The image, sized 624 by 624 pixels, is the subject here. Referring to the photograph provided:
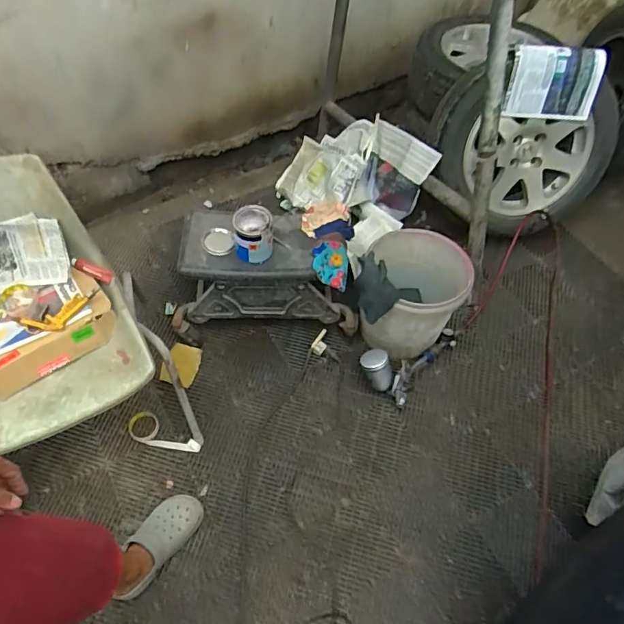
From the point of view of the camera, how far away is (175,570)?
1.165 m

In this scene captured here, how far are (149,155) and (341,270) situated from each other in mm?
1081

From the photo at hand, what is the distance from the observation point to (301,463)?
4.362ft

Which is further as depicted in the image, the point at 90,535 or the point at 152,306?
the point at 152,306

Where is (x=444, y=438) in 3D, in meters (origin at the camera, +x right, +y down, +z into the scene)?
(0.375, 0.360, 1.392)

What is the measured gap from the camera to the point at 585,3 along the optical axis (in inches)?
73.58

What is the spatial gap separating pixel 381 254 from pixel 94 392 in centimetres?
85.9

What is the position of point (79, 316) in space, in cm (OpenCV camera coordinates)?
(-54.1, 1.1, 109.8)

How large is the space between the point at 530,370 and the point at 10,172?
4.839 ft

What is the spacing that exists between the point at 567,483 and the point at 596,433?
0.212 meters

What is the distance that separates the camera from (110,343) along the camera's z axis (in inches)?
44.24

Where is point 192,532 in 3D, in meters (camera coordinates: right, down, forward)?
(-0.301, 0.553, 1.169)

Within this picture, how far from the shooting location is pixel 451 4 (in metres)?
2.313

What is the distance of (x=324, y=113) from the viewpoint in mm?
1992

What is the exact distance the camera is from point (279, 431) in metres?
1.379

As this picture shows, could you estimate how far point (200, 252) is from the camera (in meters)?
1.342

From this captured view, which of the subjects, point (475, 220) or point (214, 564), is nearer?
point (214, 564)

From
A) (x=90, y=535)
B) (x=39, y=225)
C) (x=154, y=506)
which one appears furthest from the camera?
(x=154, y=506)

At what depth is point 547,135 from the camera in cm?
155.8

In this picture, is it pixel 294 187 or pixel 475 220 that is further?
pixel 294 187

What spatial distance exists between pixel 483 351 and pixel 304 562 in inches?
32.25

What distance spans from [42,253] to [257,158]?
4.097ft

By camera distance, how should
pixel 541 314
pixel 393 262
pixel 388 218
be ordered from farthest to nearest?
pixel 388 218, pixel 541 314, pixel 393 262
